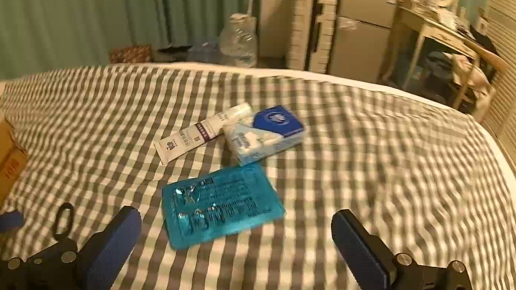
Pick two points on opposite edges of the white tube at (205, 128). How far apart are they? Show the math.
Physical span ≈ 11.3 cm
Edge pixels: (158, 154), (249, 105)
Span in the image = √((249 − 158)² + (154 − 105)²) = 103 px
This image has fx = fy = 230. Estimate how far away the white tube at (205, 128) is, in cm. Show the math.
Distance from the camera = focal length × physical span / span in the image = 230 × 11.3 / 103 = 25.2 cm
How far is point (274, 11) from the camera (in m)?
1.552
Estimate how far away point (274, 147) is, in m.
0.213
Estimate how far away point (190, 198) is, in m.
0.190
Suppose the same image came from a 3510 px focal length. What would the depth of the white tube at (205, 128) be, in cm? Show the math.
Distance from the camera = focal length × physical span / span in the image = 3510 × 11.3 / 103 = 385.1 cm
